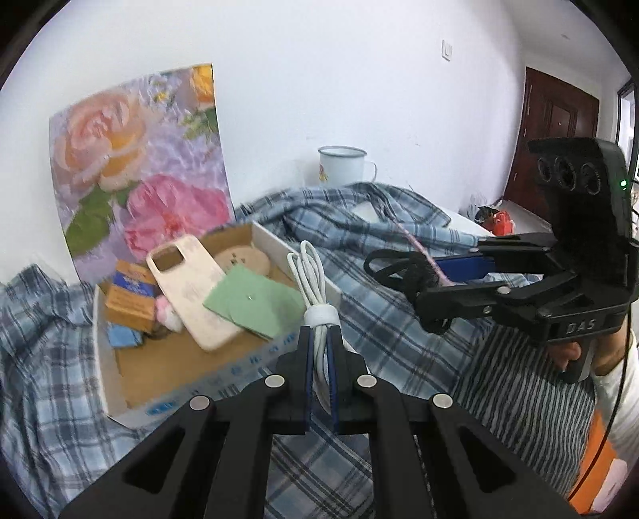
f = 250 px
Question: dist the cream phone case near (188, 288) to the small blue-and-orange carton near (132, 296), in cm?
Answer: 6.4

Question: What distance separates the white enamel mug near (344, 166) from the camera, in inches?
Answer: 18.3

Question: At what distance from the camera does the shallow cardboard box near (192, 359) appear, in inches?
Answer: 7.9

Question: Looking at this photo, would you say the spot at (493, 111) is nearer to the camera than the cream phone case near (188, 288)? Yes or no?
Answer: no

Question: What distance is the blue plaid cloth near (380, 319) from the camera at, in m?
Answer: 0.253

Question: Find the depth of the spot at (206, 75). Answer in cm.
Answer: 27.0

